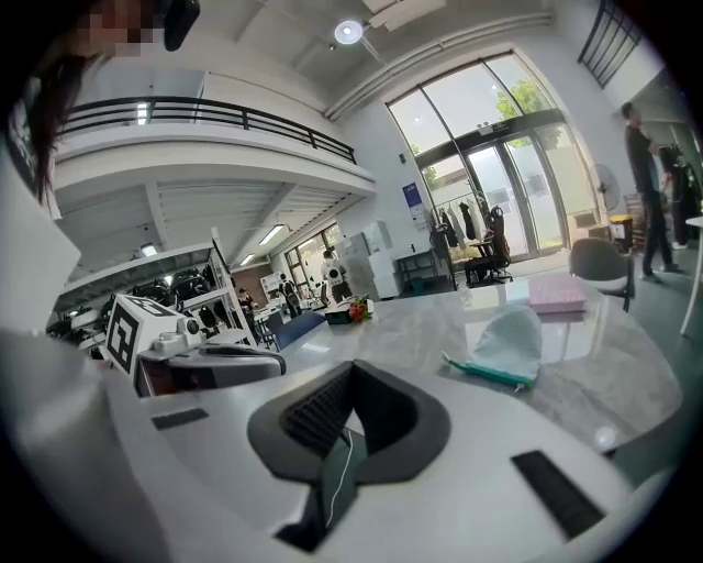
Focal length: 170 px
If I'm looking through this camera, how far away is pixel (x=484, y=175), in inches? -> 94.2 in.
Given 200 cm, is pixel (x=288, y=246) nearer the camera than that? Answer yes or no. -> No.
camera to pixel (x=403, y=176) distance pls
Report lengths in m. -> 3.066 m.
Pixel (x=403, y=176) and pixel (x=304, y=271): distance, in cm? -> 364.4 cm.
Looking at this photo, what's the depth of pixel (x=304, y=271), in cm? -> 489.1 cm.
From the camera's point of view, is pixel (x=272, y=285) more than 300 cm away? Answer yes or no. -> Yes.
